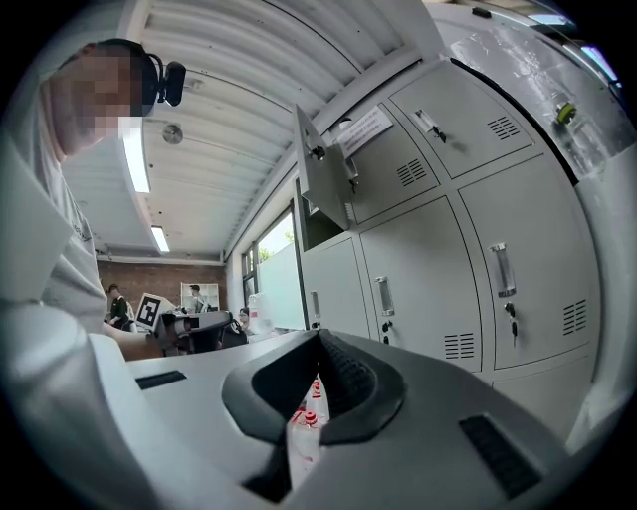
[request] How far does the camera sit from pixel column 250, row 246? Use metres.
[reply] Approximately 3.604 m.
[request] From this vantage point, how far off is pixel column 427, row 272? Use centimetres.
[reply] Approximately 31.4 cm.
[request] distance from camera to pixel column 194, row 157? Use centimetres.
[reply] Approximately 130.3 cm.
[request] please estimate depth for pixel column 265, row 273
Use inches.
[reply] Approximately 113.3 in.
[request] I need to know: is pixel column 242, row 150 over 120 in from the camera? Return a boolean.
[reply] False
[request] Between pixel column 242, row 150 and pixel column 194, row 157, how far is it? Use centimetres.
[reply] Approximately 61.0 cm.
